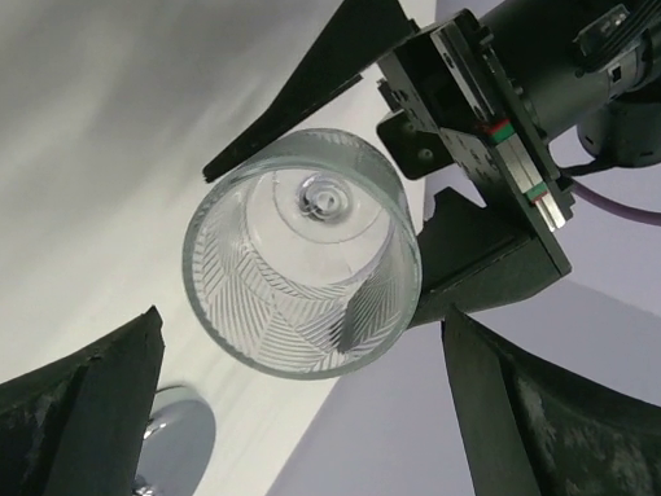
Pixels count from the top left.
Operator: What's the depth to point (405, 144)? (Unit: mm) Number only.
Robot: 295
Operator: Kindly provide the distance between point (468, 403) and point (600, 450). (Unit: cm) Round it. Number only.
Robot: 6
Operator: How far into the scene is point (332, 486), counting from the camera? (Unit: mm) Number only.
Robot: 670
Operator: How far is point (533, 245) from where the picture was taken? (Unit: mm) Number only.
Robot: 178
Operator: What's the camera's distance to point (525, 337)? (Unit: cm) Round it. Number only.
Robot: 74
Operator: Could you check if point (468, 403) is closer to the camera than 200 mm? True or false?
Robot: True
